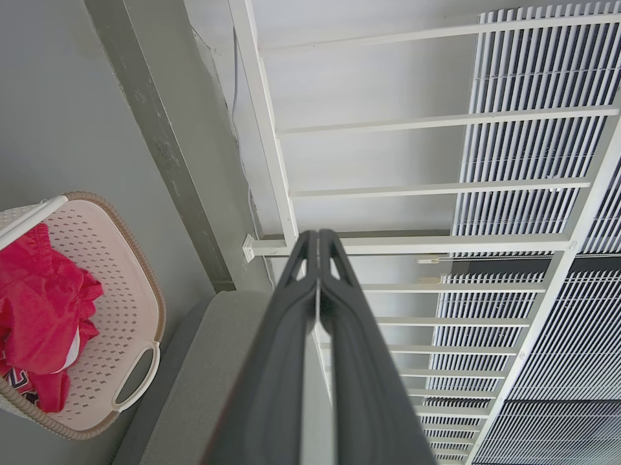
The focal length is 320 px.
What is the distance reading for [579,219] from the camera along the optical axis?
85.6 cm

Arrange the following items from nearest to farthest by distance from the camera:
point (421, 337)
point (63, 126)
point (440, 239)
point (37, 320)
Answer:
point (37, 320) → point (63, 126) → point (440, 239) → point (421, 337)

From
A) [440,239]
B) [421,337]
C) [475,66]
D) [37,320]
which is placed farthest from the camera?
[421,337]

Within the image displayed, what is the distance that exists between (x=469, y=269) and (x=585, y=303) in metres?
0.467

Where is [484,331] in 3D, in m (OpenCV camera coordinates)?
(0.695, 0.397, 1.274)

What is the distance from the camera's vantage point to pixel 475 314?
121.4cm

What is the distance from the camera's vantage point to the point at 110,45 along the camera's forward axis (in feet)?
1.891

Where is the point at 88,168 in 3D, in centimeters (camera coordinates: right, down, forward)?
(-39.9, -11.6, 55.0)

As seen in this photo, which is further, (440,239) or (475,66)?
(440,239)

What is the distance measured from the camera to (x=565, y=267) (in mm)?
954

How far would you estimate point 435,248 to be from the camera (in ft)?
3.235

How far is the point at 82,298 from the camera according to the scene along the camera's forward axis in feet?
1.577

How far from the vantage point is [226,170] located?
0.939 m

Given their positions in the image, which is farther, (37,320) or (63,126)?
(63,126)

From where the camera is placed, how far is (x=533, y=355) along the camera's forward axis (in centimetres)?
132.7

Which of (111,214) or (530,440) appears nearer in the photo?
(111,214)

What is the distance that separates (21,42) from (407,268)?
123.0 cm

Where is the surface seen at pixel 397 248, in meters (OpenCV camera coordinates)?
(0.273, 0.049, 1.005)

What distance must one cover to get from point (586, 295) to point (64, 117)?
156.7 centimetres

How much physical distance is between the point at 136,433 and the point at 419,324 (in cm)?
99.3

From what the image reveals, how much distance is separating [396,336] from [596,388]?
3.197ft

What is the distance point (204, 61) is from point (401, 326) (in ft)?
3.895

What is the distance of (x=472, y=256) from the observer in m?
1.051
